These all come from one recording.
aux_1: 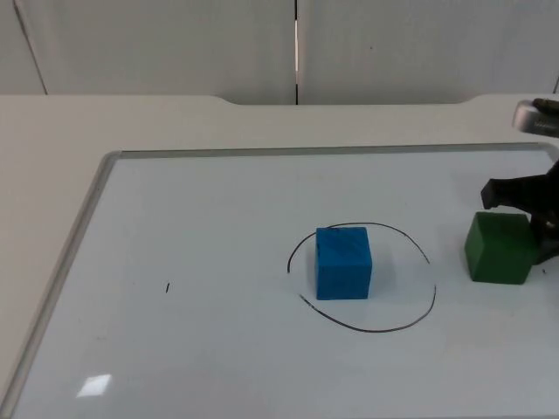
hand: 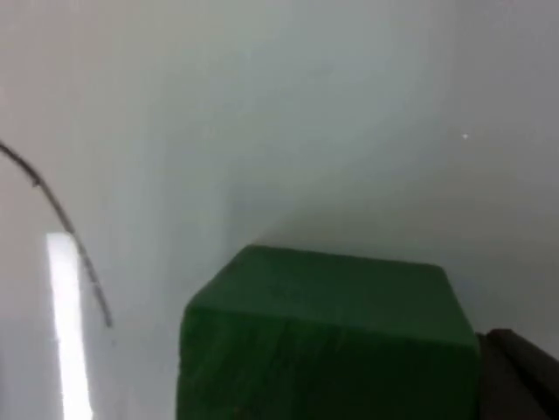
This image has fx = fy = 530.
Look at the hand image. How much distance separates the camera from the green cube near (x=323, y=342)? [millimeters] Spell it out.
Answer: Ninety-two millimetres
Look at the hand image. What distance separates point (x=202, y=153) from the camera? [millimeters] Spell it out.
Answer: One hundred thirty-nine millimetres
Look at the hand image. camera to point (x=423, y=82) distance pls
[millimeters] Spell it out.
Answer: One hundred twenty-seven millimetres
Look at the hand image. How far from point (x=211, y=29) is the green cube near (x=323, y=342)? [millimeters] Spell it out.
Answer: Eighty-four millimetres
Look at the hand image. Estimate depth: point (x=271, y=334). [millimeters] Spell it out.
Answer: Ninety-four millimetres
